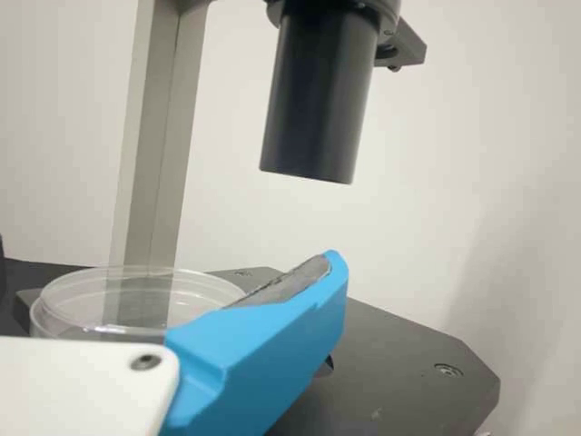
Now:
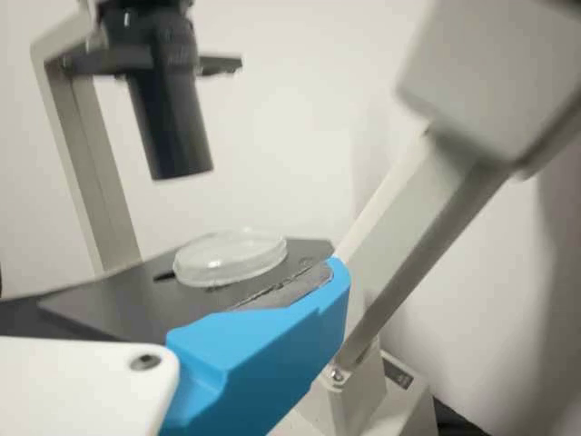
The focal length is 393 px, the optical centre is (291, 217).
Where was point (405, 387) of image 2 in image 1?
out of view
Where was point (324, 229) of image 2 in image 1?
[420, 248]
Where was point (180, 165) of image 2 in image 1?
[331, 89]
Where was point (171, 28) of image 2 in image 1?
out of view
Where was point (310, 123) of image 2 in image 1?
[458, 106]
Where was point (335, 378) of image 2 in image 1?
out of view
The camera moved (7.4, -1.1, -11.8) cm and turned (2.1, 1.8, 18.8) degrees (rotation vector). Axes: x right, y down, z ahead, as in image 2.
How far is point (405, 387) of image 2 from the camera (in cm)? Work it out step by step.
In image 1: out of view, so can't triangulate
Depth ≈ 26.3 cm
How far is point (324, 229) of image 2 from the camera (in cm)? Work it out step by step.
In image 1: (420, 248)
Lens distortion: small
With the camera's turn undone = (420, 248) rotated by (-2.1, -1.8, -18.8) degrees = (412, 221)
Shift in x = 412 − 324 = 88 px
Pixels from centre = 412 − 291 = 121 px
Depth = (focal length × move right − pixels from centre × move ahead) ÷ shift = (393 × 7.4 − 121 × (-11.8)) ÷ 88 = (2908.2 − (-1427.8)) ÷ 88 = 4336 ÷ 88 = 49.3 cm
